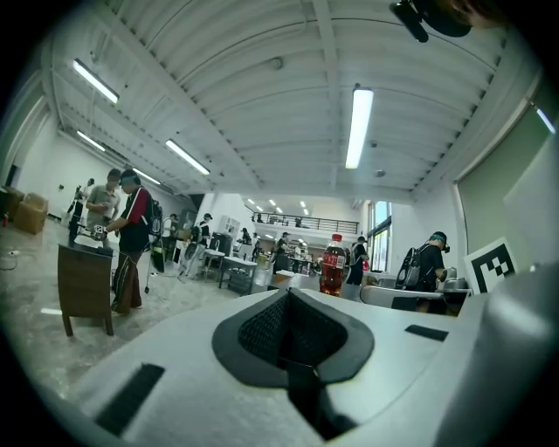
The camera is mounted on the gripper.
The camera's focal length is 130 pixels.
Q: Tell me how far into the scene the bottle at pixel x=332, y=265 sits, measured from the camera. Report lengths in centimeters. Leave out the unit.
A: 32.7
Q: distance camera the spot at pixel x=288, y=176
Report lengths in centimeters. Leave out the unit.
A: 301.4
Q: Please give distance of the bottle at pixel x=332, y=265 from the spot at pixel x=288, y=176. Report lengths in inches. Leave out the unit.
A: 116.1
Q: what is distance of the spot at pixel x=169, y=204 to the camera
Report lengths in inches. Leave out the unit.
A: 164.1
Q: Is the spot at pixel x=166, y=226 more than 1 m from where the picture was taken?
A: yes
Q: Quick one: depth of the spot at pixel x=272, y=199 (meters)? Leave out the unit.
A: 4.944
